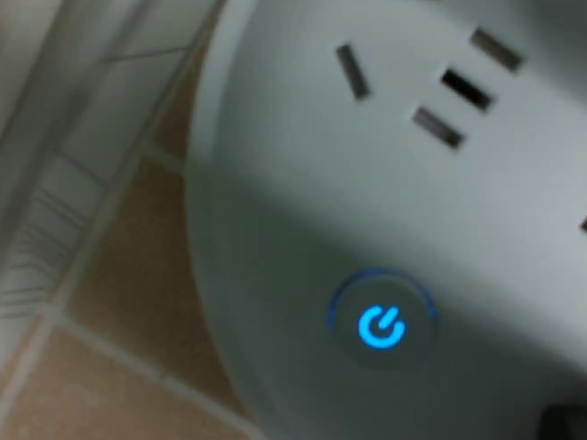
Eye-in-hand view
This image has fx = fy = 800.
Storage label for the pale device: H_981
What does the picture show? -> A pale rounded device with a lit blue power symbol and several dark slots, resting on a brown tiled floor beside a light patterned surface.
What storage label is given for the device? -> H_981
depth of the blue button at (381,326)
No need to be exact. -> Around 0.12 metres
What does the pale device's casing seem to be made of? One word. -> Plastic
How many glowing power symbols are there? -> Just one
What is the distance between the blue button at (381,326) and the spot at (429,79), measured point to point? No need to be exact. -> Around 0.04 metres
